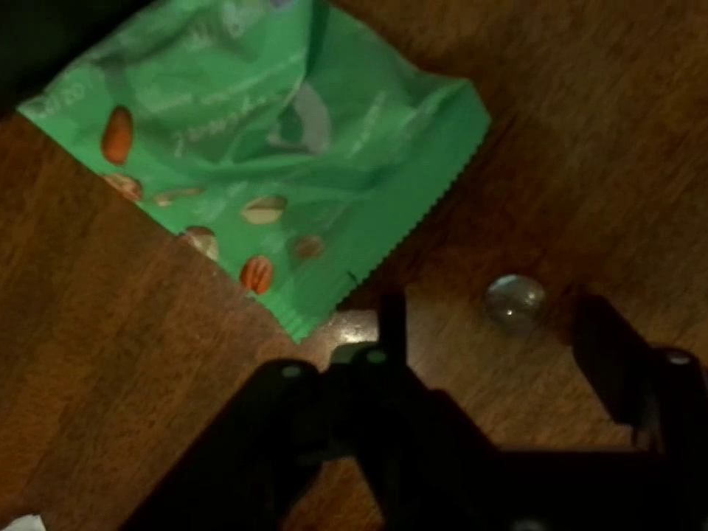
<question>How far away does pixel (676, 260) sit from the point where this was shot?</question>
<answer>160 millimetres</answer>
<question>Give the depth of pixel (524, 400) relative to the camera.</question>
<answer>175 millimetres</answer>
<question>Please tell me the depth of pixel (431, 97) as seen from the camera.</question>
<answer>124 millimetres</answer>
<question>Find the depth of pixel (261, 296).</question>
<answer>162 millimetres</answer>
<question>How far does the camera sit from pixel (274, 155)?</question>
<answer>122 millimetres</answer>
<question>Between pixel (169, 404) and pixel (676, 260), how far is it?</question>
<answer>165 millimetres</answer>
